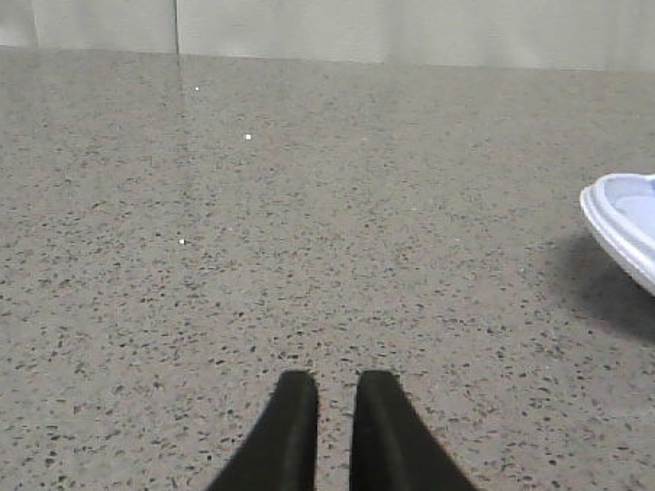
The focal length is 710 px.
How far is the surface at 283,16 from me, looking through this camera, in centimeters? Somewhere near 58.0 centimeters.
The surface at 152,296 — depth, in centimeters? Estimated at 28.2 centimeters.
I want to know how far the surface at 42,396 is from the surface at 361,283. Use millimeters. I get 126 millimeters.
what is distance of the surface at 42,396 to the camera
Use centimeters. 23.2 centimeters from the camera.
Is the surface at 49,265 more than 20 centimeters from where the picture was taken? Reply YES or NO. YES
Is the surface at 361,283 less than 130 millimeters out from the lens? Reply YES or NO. NO
